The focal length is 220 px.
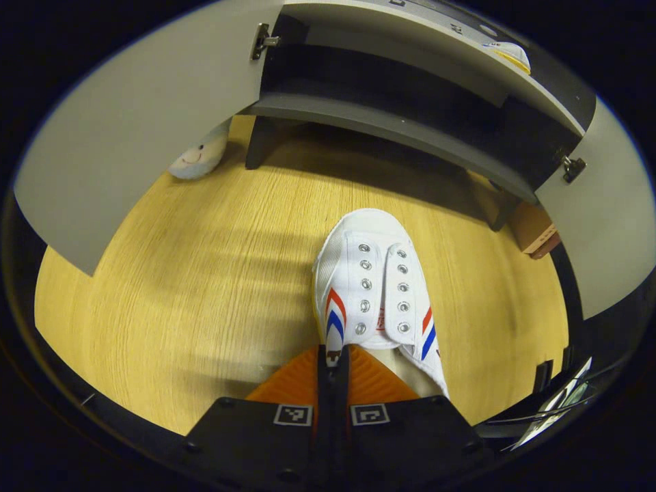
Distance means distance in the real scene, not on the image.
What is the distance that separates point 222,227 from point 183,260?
0.060m

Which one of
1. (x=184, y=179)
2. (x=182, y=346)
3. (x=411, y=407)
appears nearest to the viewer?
(x=411, y=407)

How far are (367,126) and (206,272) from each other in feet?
0.739

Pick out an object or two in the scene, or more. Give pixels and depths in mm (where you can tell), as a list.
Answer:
- pale plush toy (200, 157)
- white shoe (374, 287)
- wooden floor (200, 287): 183 mm
- brown box (535, 236)

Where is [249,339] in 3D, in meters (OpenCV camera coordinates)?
(-0.071, 0.094, 0.170)

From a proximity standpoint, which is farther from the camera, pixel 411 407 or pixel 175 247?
pixel 175 247

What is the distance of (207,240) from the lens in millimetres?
209

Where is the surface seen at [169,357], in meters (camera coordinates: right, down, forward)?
(-0.151, 0.118, 0.140)

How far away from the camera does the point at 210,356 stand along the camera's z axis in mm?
153

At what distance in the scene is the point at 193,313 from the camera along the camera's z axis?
0.169 metres

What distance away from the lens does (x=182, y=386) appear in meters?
0.128

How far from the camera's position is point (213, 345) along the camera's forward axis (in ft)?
0.521

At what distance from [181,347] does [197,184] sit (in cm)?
22.4

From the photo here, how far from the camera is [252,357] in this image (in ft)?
0.531

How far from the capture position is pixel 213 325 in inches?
6.63

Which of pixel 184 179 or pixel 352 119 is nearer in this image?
pixel 352 119

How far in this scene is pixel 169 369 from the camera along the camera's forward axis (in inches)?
5.24

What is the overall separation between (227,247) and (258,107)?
163 millimetres
